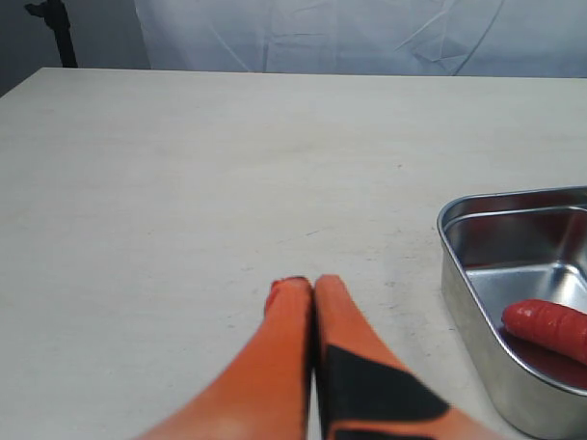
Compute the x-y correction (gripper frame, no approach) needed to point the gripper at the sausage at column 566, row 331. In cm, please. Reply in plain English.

In the gripper's frame, pointing the fingers straight at the sausage at column 566, row 331 calls for a shift of 15.2 cm to the right and 10.8 cm down.

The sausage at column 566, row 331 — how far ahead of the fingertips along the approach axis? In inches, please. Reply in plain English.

The gripper's remaining advance to be level with the sausage at column 566, row 331 is 5.3 in.

